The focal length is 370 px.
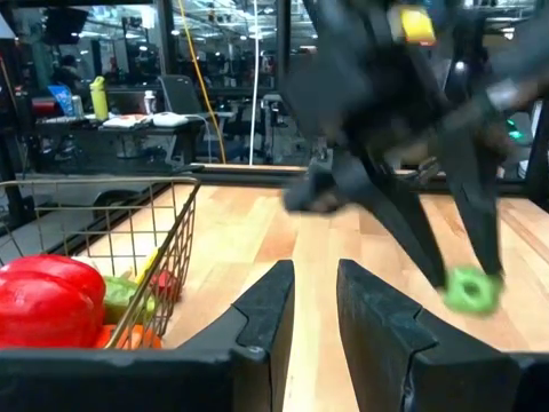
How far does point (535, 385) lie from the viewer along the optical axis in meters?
0.034

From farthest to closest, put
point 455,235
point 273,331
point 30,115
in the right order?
point 30,115, point 455,235, point 273,331

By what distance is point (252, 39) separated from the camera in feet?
10.677

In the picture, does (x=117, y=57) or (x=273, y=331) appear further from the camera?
(x=117, y=57)

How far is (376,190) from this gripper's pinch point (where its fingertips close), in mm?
125

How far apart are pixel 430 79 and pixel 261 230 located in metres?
0.394

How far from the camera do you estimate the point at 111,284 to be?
13.76 inches

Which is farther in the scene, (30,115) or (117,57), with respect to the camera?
(117,57)

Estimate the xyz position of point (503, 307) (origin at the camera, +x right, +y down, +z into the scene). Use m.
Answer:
(0.239, 0.106, 0.375)

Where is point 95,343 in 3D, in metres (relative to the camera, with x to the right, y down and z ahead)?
(-0.142, 0.110, 0.295)

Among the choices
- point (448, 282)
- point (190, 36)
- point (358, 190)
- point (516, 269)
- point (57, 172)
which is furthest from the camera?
point (57, 172)

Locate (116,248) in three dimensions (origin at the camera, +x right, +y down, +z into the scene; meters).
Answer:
(-0.218, 0.059, 0.515)

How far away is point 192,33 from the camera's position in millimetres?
3283

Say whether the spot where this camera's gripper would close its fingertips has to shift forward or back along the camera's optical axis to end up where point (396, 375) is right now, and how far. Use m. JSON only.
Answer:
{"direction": "back", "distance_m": 0.047}

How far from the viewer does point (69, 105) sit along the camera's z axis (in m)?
2.190

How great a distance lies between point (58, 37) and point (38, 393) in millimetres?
4011

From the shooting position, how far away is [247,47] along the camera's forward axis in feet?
10.736

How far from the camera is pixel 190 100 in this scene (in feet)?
8.893

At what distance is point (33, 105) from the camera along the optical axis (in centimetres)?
214.2

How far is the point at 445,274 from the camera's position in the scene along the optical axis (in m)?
0.205

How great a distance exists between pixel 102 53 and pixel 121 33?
9.75 inches

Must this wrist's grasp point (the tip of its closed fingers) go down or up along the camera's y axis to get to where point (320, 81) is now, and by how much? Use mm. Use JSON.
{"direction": "up", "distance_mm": 83}

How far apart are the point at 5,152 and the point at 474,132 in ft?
9.683

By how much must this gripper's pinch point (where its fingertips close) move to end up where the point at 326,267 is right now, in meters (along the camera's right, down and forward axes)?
(0.052, 0.057, 0.354)

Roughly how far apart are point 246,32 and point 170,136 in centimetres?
159.4

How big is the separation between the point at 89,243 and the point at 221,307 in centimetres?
25.4

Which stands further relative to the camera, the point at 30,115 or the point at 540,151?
the point at 30,115
